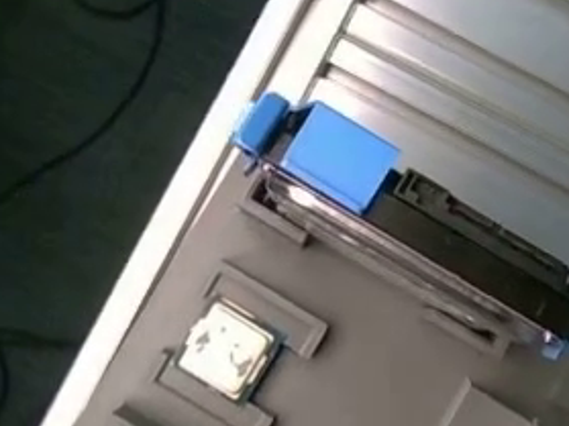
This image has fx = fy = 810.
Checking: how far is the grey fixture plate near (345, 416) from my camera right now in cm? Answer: Relative to the camera, the grey fixture plate near (345, 416) sits at a depth of 36.1 cm.
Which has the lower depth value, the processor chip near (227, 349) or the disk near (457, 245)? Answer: Comparing how far the processor chip near (227, 349) and the disk near (457, 245) are from the camera, the nearer is the disk.
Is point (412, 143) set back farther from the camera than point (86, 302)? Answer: no
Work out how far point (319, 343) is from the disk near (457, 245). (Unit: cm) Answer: A straight line from point (319, 343) to the disk near (457, 245) would be 15.5 cm long.
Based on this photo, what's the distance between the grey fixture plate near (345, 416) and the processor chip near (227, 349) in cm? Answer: Going straight from the grey fixture plate near (345, 416) to the processor chip near (227, 349) covers 6.2 cm.
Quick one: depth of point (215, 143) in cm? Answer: Measured from the camera, point (215, 143) is 37.6 cm away.
